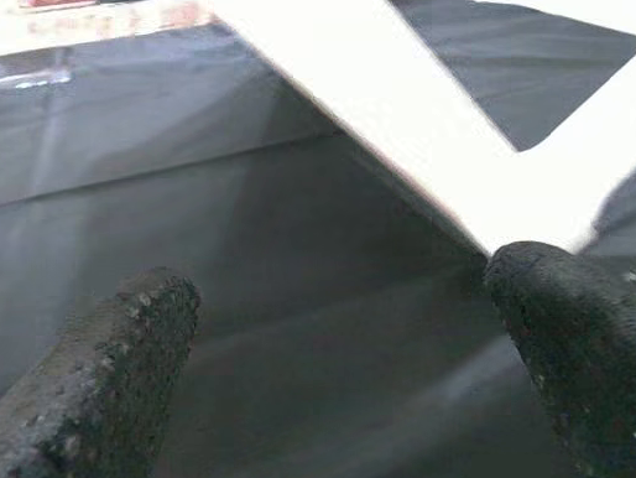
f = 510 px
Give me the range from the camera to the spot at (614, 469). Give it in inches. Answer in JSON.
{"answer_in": 2.6}
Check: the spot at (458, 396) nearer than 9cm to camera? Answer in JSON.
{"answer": false}
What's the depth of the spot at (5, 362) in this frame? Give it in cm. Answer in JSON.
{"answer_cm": 23.7}
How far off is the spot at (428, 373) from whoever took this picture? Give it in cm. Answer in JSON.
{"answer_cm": 21.7}
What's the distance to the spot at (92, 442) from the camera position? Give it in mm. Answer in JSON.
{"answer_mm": 61}
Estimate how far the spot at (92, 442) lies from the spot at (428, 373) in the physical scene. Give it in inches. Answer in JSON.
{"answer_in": 6.9}
